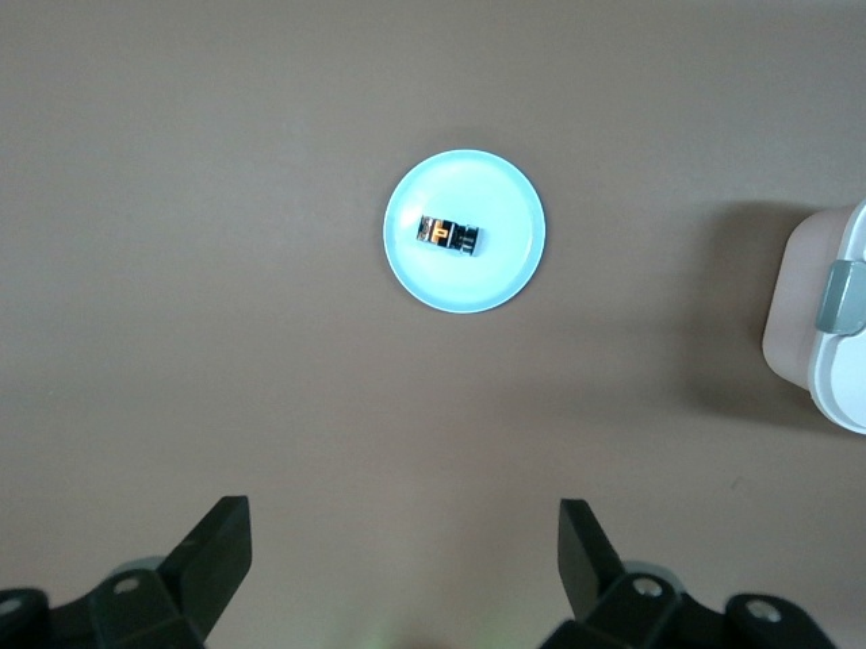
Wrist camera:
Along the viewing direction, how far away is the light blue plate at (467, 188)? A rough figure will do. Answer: 0.61 meters
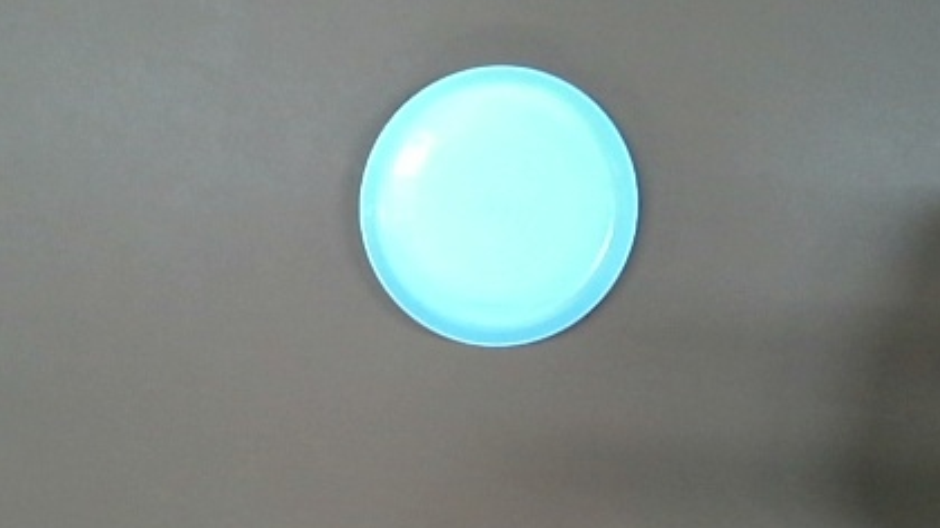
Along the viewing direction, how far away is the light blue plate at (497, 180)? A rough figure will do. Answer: 0.59 meters
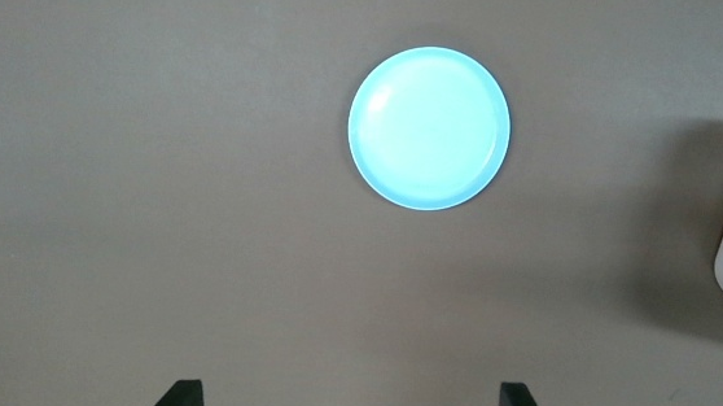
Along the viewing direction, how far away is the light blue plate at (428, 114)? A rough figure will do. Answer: 0.59 meters
